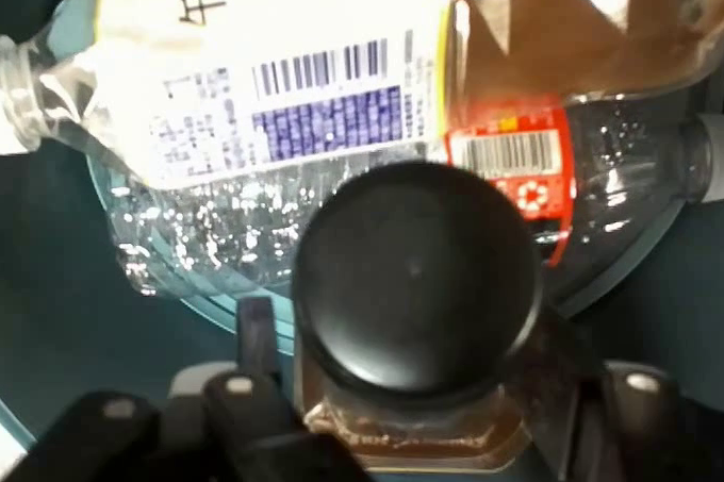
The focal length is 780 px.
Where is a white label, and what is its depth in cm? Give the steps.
Pixel: (273, 12)
Edge pixels: (96, 70), (446, 5)
Size in the image = √((446 − 96)² + (70 − 5)²) = 356 px
True size ≈ 8.9 cm
Depth = focal length × true size / size in the image = 780 × 8.9 / 356 = 19.5 cm
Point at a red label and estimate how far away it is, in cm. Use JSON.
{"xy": [513, 147], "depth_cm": 23.1}
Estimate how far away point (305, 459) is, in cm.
9.9
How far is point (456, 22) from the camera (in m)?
0.196
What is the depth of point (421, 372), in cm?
12.2
